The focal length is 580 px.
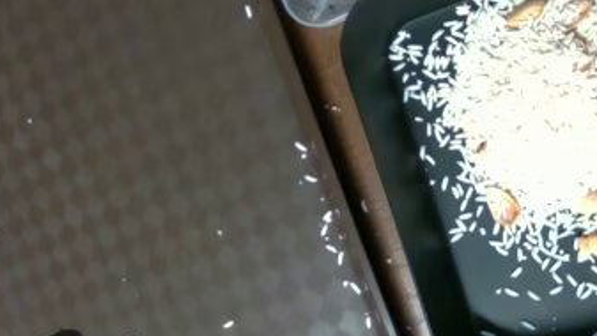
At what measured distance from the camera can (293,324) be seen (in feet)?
0.986

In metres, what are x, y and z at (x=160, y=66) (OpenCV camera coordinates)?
(-0.072, -0.054, 0.315)

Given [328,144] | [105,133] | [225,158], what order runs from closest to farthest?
[328,144], [225,158], [105,133]

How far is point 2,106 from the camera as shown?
1.186 ft

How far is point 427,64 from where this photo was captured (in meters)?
0.258

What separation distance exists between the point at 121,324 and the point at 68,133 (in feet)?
0.374

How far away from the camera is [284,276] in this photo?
0.299 metres

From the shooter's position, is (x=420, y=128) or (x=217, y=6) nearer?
(x=420, y=128)

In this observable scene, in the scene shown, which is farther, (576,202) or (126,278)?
(126,278)

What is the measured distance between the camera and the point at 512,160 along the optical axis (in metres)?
0.246

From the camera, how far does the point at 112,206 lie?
33.8cm

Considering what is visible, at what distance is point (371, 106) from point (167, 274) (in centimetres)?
15.3

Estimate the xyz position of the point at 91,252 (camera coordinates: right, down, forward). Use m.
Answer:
(-0.118, 0.049, 0.348)

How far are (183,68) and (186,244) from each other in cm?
9.5

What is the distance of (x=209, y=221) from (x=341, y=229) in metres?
0.074

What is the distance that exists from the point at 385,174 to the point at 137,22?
0.160 meters

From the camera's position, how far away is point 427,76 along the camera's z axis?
10.18 inches

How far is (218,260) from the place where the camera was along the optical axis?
314 millimetres

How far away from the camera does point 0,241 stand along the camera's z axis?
1.229 ft

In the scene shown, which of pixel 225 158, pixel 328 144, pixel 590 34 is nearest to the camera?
pixel 590 34

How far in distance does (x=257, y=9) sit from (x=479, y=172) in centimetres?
13.4

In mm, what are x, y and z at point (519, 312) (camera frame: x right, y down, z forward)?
(102, 66, 253)

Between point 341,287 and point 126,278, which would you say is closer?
point 341,287
